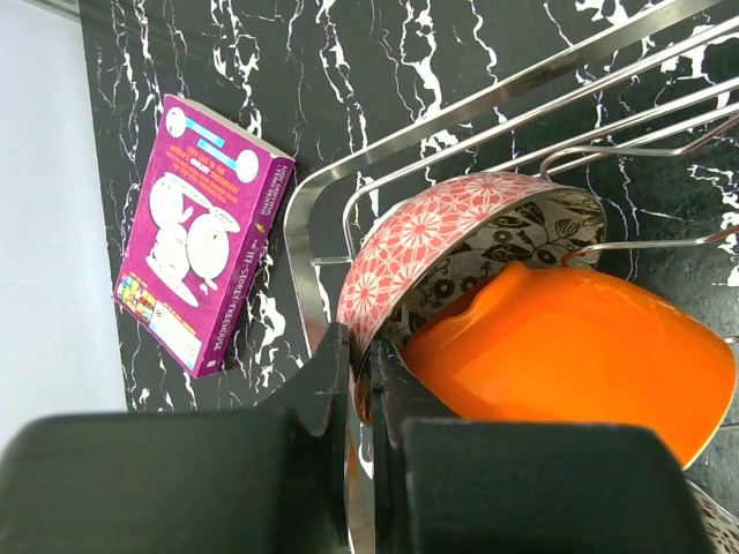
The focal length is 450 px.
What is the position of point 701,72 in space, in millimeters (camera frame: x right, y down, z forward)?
(147, -93, 198)

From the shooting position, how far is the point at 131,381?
1.551 feet

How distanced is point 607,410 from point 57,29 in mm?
643

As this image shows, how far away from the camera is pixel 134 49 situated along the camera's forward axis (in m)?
0.441

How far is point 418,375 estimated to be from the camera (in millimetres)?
102

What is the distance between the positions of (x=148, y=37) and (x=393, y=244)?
17.02 inches

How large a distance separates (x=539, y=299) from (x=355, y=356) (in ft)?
0.178

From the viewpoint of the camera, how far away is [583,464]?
0.105 ft

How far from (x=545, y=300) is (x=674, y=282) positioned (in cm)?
12.5

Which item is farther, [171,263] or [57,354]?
[57,354]

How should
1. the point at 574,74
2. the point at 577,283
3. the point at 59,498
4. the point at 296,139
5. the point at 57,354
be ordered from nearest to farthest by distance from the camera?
the point at 59,498
the point at 577,283
the point at 574,74
the point at 296,139
the point at 57,354

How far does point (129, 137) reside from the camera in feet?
1.483

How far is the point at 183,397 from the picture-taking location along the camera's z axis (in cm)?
42.4

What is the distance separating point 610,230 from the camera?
22.1cm

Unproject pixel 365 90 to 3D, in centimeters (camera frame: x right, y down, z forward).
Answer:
(-0.4, -12.6, 29.6)

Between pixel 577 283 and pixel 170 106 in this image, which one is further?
pixel 170 106

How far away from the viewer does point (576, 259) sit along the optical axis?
0.580ft

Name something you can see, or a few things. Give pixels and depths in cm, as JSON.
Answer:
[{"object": "red-pink floral bowl", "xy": [427, 242], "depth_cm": 12.2}, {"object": "orange bowl", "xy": [577, 346], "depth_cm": 11.2}]
